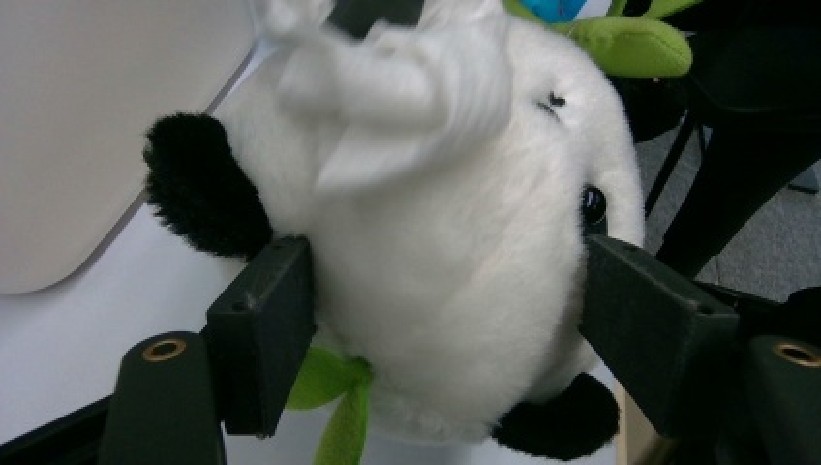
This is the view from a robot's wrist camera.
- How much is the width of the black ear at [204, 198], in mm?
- 19 mm, roughly.
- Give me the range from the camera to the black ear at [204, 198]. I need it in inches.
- Maybe 3.4 in.
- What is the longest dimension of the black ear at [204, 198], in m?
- Looks like 0.031 m.
